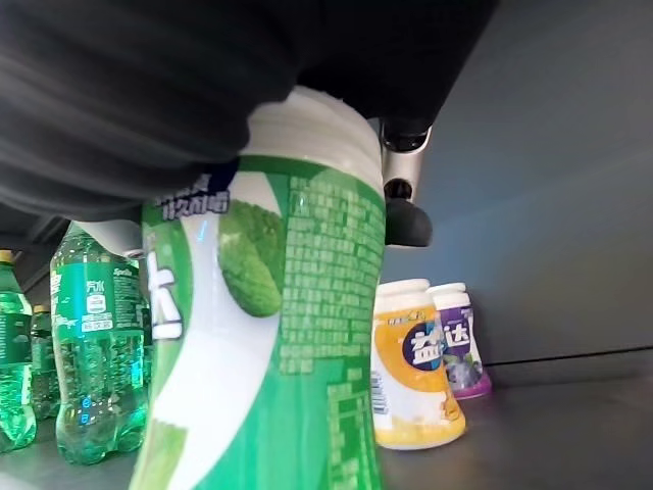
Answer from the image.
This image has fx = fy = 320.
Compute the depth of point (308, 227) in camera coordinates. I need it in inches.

2.4 inches.

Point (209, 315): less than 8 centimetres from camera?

Yes.

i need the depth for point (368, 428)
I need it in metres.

0.074 metres.

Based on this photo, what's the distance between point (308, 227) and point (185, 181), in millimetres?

26 millimetres.

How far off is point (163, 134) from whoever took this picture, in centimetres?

5.4 centimetres.

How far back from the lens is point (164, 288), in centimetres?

6.4 centimetres.

